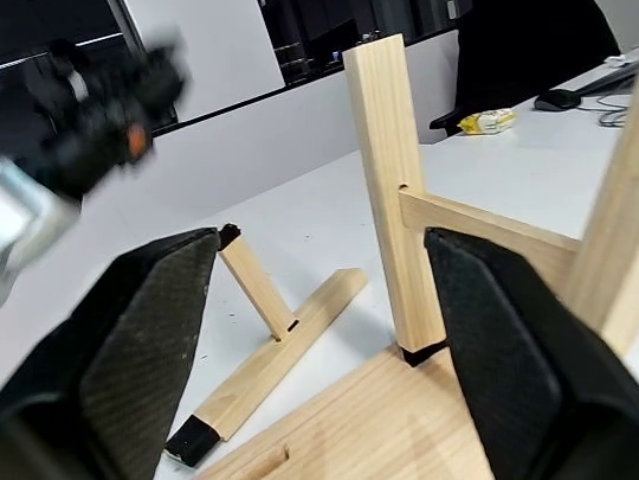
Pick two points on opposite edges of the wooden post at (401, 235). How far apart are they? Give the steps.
Actual span ≈ 20.8 cm
Edges: (372, 43), (419, 351)
Span in the image = √((419 - 372)² + (351 - 43)²) = 312 px
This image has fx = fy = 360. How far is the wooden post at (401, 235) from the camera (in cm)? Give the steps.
Depth = focal length · actual span / span in the image = 360 · 20.8 / 312 = 24.0 cm
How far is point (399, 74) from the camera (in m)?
0.23
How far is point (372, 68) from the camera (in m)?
0.22
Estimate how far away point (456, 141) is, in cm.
78.4
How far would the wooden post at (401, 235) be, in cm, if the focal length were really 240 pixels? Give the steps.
Depth = focal length · actual span / span in the image = 240 · 20.8 / 312 = 16.0 cm
